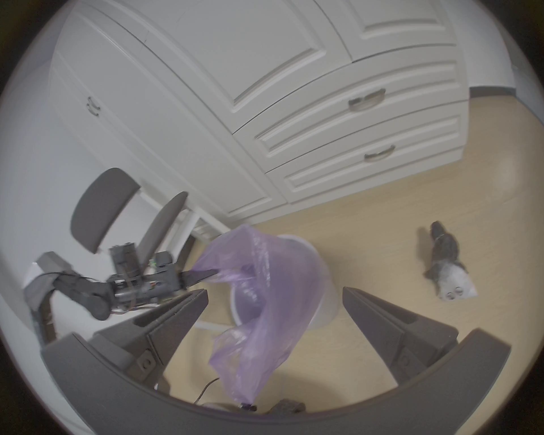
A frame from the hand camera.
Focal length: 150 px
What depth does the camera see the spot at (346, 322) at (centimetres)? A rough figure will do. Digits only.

33

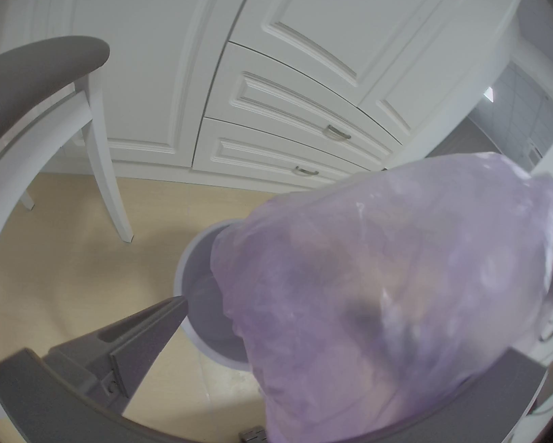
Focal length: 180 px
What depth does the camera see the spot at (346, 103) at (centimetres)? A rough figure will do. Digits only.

42

